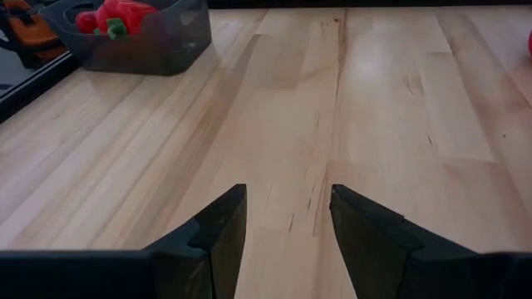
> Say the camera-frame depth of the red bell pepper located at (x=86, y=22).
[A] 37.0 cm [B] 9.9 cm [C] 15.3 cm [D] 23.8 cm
[A] 37.0 cm
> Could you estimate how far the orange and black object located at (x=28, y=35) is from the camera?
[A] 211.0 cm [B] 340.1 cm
[A] 211.0 cm
